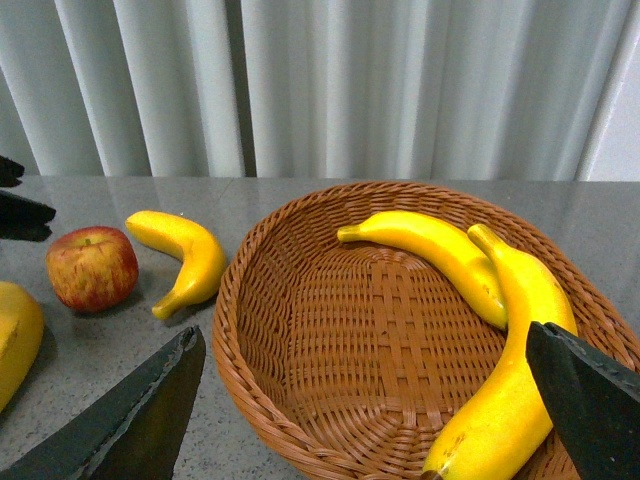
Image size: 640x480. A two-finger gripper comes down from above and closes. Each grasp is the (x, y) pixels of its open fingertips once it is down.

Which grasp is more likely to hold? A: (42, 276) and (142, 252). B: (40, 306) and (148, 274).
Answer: A

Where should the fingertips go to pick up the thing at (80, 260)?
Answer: [[35, 288], [149, 255]]

